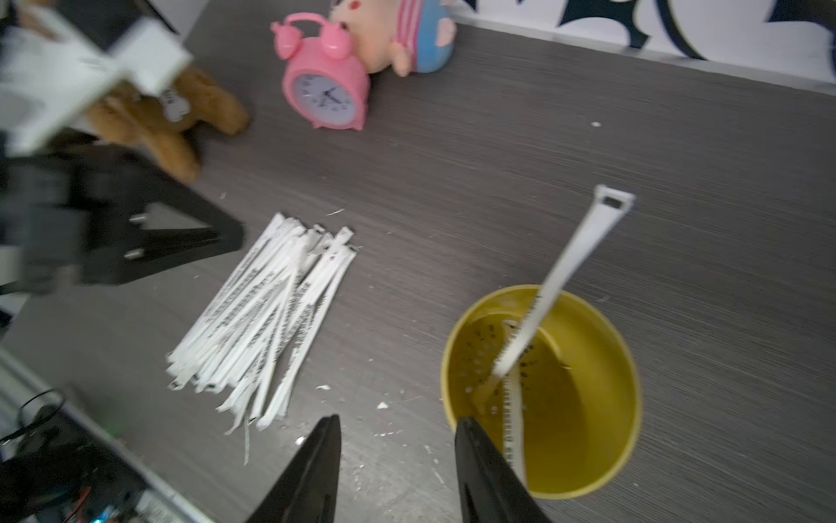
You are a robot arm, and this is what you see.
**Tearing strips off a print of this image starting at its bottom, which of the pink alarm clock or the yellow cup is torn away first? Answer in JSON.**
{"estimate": "the yellow cup"}

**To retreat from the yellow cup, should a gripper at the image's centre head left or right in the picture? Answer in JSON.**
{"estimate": "left"}

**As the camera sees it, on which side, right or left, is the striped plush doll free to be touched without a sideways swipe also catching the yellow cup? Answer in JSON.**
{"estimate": "left"}

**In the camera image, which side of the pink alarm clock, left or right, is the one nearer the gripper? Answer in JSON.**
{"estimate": "right"}

